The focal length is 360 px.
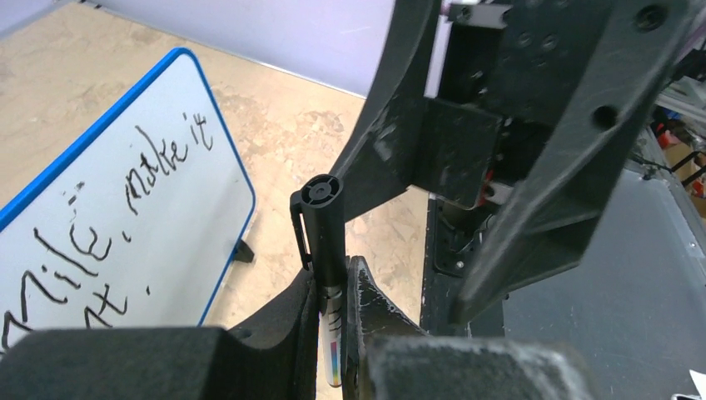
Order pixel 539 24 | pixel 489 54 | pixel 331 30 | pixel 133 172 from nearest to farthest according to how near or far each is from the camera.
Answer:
pixel 539 24 → pixel 489 54 → pixel 133 172 → pixel 331 30

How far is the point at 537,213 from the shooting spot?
0.113 meters

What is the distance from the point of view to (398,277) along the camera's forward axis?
47.1cm

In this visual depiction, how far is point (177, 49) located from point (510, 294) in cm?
48.6

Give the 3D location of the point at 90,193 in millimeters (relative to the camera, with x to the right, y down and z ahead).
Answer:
(-171, -6, 225)

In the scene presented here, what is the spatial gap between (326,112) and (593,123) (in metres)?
0.561

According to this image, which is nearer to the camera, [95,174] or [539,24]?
[539,24]

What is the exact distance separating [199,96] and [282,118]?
0.901ft

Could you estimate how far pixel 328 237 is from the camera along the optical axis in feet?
0.323

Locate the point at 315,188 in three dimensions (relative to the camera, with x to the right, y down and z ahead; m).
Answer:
(-0.011, -0.004, 0.093)

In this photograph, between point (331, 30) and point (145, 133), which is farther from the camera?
point (331, 30)

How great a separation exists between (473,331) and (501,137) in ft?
1.153

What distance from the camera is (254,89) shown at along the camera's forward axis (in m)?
0.623

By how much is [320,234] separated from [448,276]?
1.384 ft

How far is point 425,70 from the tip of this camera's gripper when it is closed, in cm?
9.5

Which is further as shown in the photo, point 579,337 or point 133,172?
point 579,337

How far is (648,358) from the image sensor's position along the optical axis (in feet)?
1.608

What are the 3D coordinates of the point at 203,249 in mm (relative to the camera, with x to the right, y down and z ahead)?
(-152, 45, 349)

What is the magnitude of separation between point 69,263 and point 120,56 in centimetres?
51.4

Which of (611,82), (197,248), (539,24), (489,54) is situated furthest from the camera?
(197,248)

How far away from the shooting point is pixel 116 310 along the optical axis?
0.251 metres

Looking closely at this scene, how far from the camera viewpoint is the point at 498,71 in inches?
5.99

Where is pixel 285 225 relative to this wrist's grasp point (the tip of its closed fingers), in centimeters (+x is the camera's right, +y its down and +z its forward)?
(-8.9, 0.5, 32.5)

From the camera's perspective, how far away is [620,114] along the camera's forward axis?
0.350 feet

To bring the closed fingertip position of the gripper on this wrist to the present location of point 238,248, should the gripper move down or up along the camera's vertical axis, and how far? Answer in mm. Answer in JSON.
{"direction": "down", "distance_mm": 28}

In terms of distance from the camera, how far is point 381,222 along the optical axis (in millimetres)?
519

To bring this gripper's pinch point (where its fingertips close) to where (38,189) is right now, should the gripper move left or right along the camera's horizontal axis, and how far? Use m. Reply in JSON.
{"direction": "left", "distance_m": 0.168}
